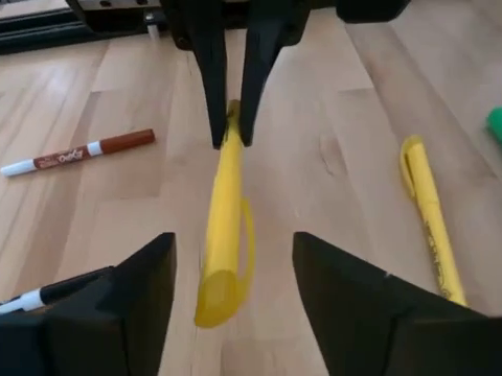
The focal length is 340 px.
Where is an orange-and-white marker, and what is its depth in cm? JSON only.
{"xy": [110, 145], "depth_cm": 28.9}
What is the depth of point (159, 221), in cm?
24.1
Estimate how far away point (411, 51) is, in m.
0.32
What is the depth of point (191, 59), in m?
0.37
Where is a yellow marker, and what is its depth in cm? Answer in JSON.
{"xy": [223, 286], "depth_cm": 9.9}
